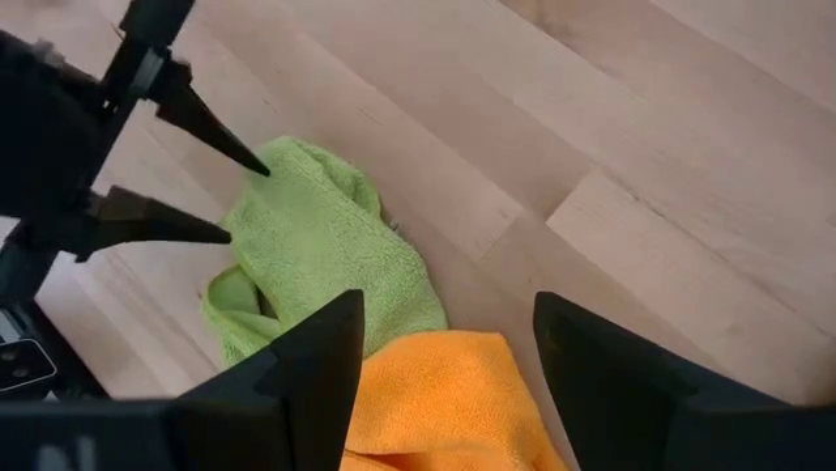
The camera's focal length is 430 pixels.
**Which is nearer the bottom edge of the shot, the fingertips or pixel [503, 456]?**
pixel [503, 456]

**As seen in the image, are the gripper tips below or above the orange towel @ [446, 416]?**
above

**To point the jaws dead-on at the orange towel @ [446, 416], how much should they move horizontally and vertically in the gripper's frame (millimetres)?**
right: 3; down: 119

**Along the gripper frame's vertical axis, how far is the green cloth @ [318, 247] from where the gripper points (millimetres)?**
down: 52

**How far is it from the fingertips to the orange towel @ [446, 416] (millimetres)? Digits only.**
148

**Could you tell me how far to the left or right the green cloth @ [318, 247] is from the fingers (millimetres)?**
left: 80

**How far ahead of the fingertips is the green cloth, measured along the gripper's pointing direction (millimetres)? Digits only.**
168

